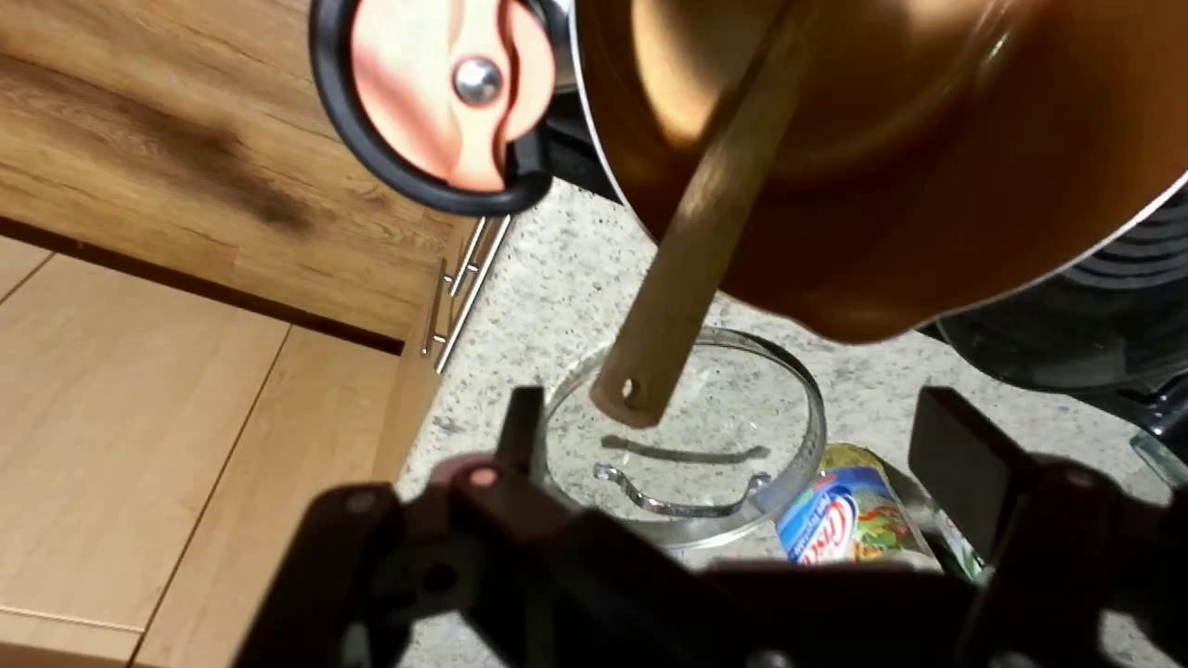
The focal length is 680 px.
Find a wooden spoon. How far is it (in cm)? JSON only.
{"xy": [709, 209], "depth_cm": 22.6}
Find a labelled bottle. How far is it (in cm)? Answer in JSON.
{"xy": [836, 523], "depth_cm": 51.7}
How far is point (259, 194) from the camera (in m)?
1.299
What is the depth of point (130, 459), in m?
0.991
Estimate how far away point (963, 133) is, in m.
0.329
